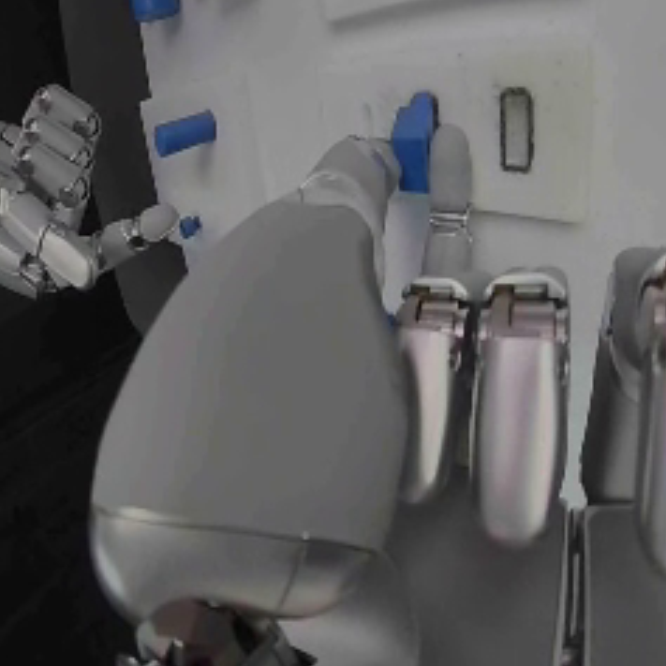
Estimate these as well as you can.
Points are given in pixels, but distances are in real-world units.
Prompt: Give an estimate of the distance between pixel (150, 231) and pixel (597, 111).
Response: Approximately 234 millimetres

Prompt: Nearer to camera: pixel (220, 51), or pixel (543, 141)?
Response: Pixel (543, 141)

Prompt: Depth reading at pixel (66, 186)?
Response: Approximately 196 millimetres

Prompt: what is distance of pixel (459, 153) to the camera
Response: Approximately 121 millimetres

